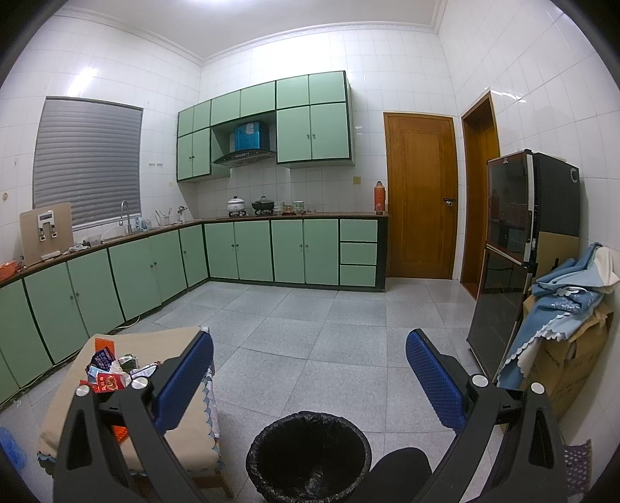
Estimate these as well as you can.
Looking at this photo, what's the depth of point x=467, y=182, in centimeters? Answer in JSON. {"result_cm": 222}
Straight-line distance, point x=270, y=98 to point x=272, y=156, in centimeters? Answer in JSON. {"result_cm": 74}
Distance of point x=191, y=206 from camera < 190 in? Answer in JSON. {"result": true}
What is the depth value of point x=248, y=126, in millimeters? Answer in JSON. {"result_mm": 2528}
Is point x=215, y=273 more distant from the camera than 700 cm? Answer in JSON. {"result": false}
